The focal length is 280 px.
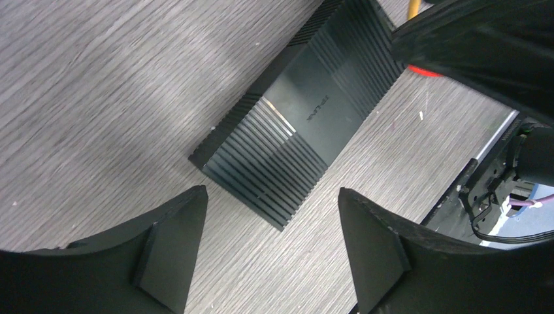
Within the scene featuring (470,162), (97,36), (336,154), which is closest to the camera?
(97,36)

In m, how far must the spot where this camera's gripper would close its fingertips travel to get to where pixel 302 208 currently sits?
0.066

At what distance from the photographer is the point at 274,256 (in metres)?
0.206

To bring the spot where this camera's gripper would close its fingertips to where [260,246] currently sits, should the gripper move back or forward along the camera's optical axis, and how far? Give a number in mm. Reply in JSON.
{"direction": "forward", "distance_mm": 49}

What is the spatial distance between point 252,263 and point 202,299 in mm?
39

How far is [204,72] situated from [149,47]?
3.0 cm

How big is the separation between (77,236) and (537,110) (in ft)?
0.707

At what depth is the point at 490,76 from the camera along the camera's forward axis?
0.116 m

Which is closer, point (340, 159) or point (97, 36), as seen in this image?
point (97, 36)

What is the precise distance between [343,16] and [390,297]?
143 mm

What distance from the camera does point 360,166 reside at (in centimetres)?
22.7

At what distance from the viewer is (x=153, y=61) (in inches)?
5.65

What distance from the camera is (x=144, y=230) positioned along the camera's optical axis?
3.39 inches

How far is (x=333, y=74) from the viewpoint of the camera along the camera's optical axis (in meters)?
0.165

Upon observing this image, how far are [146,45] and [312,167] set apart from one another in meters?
0.111

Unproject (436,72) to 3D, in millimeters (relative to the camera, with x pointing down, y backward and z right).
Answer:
(-39, -128, 73)

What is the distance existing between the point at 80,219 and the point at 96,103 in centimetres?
6.0

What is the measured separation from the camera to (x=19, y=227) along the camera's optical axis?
0.435 ft

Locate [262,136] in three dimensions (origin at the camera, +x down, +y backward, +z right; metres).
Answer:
(-0.011, -0.151, -0.008)

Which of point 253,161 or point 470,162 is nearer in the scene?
point 253,161

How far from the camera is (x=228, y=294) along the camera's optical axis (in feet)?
0.640

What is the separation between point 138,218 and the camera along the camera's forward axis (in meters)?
0.098

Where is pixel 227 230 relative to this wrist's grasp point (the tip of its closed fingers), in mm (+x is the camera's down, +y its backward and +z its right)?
(29, -35, -29)

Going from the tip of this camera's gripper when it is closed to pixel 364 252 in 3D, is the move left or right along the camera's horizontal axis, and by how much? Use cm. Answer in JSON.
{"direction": "right", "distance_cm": 3.6}

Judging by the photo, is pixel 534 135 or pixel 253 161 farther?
pixel 534 135

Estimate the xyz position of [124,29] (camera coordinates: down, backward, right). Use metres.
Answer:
(-0.062, -0.135, -0.073)

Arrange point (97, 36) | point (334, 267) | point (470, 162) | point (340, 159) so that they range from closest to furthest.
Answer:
point (97, 36) < point (340, 159) < point (334, 267) < point (470, 162)
